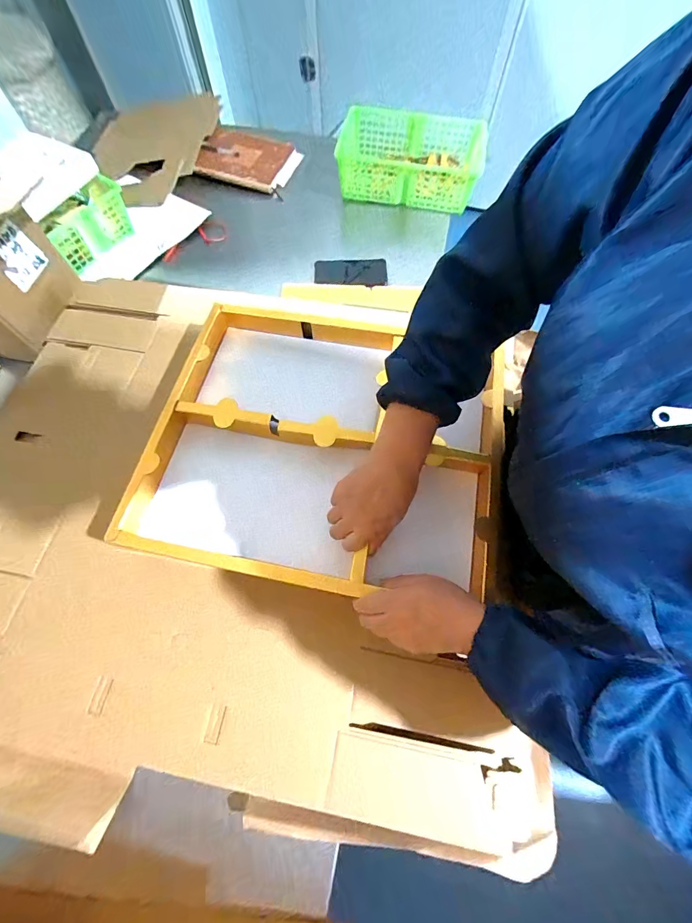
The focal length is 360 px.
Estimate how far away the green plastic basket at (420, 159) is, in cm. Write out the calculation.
Edge pixels: (334, 150), (483, 169)
Actual span ≈ 37.6 cm
Span in the image = √((483 - 334)² + (169 - 150)²) = 150 px
Distance = focal length · actual span / span in the image = 360 · 37.6 / 150 = 90.2 cm
